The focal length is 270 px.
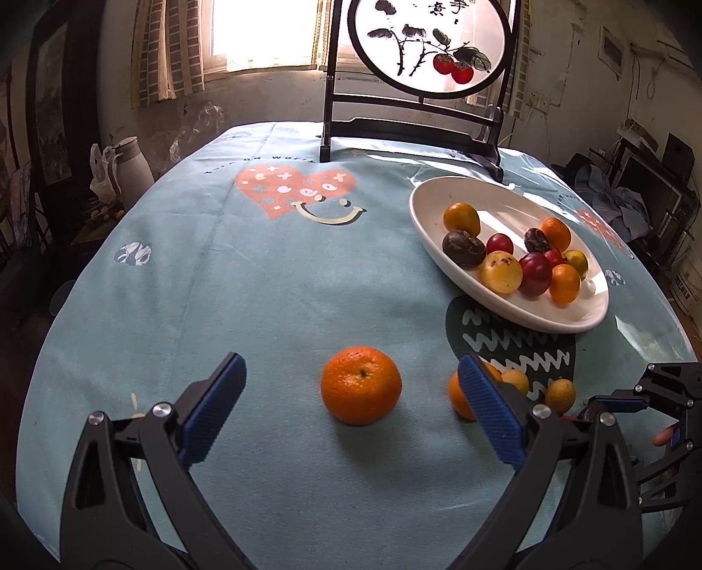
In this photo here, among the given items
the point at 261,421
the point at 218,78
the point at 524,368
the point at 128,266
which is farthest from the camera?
the point at 218,78

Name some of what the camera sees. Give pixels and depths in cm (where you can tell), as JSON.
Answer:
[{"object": "white jug", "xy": [132, 171], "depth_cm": 58.9}, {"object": "tangerine", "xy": [361, 385], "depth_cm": 12.7}, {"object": "light blue tablecloth", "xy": [220, 285], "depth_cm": 19.6}, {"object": "round painted screen", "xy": [432, 44]}]

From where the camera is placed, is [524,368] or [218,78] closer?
[524,368]

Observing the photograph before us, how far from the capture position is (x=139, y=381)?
0.430 feet

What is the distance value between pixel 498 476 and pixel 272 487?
0.132m

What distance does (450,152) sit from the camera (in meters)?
0.539

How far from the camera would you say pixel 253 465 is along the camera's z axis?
0.114 metres

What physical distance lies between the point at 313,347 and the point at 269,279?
0.070 m

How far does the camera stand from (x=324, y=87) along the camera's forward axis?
87.0cm

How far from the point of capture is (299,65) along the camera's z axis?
0.777 m

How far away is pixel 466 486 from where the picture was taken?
11.0 cm

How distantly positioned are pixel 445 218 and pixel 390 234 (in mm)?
60

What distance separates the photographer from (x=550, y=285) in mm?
211

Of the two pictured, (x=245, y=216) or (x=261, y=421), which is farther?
(x=245, y=216)

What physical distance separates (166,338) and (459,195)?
361 mm

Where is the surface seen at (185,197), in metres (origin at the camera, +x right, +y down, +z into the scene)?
(-0.201, -0.098, 0.273)

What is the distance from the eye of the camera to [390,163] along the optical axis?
0.401m

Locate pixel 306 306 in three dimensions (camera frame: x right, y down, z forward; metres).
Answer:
(-0.032, 0.021, 0.195)
